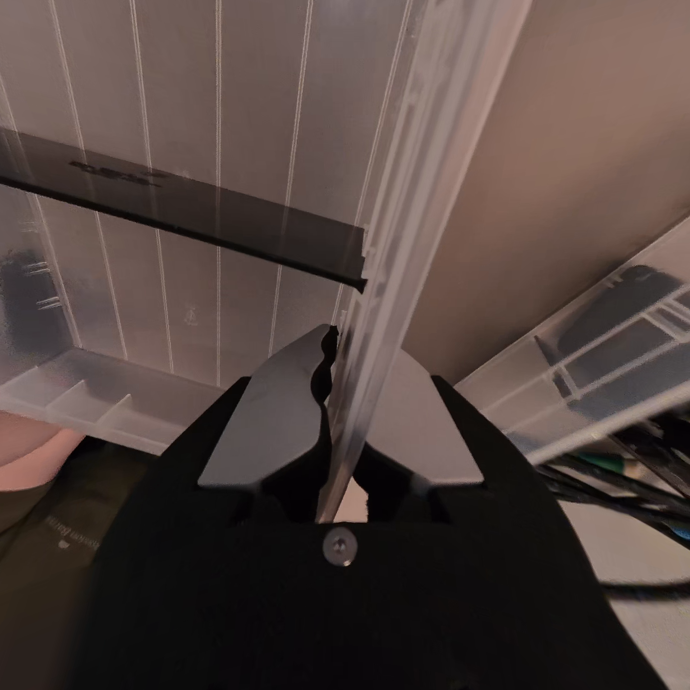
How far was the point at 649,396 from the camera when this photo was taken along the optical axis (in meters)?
0.10

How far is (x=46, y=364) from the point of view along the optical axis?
0.680ft

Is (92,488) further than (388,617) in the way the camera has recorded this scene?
Yes

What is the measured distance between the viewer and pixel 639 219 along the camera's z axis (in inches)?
5.89

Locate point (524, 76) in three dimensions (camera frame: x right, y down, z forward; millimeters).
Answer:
(82, -124, 133)

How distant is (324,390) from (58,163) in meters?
0.16

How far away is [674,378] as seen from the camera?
0.324 ft

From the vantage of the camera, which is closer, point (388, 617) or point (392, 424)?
point (388, 617)

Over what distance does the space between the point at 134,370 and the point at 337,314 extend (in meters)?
0.17

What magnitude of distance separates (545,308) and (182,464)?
0.21 meters

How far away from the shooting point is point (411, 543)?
0.165ft

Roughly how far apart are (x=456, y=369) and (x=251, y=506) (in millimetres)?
194

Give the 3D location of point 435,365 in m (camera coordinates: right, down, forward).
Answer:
(0.070, 0.016, 0.226)

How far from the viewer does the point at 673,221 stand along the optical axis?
0.15 meters

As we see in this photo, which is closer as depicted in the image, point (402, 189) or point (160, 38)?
point (402, 189)

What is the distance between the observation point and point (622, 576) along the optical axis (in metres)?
0.30

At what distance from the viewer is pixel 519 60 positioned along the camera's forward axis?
131mm
